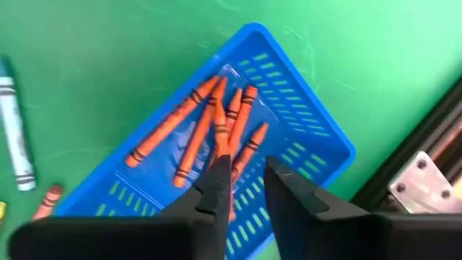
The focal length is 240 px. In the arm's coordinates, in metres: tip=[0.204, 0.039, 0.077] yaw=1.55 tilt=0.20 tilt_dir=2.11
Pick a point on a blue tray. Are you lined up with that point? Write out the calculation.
Blue tray: at (317, 137)
Going straight down, the gripper lands at: (228, 128)
Gap right in the image ≈ 0.062 m
Gap up in the image ≈ -0.004 m
Image right, in the arm's axes = (cos(yaw), sin(yaw)) = (cos(1.55), sin(1.55)) = (0.021, 1.000)
Image up, in the arm's axes = (-sin(yaw), cos(yaw)) = (-1.000, 0.021)
Move = gap right × image right + gap up × image up = 0.062 × (0.021, 1.000) + (-0.004) × (-1.000, 0.021) = (0.005, 0.062) m
Goal = tip + move = (0.204, 0.039) + (0.005, 0.062) = (0.209, 0.101) m
Length of the move = √(0.005² + 0.062²) = 0.062 m
Lined up (within 0.02 m)? 0.062 ≥ 0.02, so no
